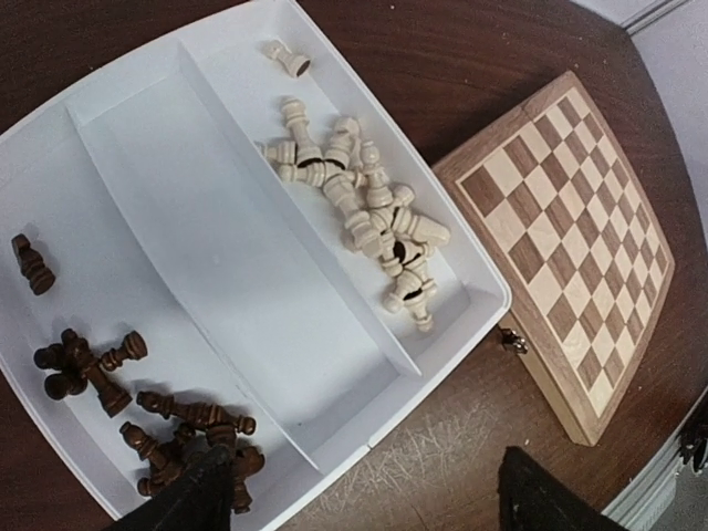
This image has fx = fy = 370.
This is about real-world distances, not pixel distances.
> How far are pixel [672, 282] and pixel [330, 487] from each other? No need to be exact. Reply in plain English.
Roughly 21 inches.
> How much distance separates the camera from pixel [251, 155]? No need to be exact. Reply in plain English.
Estimated at 8 inches.
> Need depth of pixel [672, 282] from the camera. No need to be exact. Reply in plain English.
About 16 inches from the camera.
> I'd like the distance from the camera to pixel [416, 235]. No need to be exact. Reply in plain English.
I'd estimate 9 inches.
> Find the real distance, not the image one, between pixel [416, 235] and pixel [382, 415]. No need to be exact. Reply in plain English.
About 4 inches.
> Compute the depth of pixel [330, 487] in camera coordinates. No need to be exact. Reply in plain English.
The camera is 8 inches from pixel [330, 487].
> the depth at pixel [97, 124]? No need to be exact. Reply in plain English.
It's roughly 7 inches from the lens.
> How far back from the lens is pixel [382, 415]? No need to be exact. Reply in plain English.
Its depth is about 8 inches.
